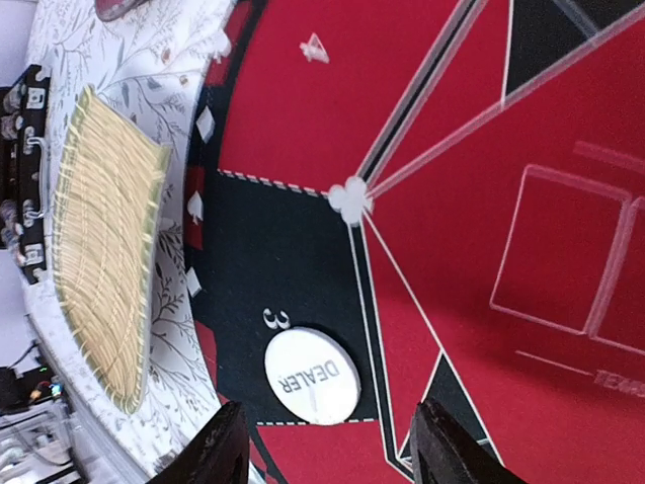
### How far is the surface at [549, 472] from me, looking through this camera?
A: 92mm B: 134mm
A

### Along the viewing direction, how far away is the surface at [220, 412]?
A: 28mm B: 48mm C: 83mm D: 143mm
C

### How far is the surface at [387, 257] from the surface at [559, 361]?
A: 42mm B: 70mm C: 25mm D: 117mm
B

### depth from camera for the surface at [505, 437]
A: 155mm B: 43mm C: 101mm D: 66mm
C

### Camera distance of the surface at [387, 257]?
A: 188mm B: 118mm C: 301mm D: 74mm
B

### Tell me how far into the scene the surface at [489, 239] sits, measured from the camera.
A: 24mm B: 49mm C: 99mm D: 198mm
C

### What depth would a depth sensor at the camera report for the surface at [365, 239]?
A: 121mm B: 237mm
A

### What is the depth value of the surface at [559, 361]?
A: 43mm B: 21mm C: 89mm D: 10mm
C

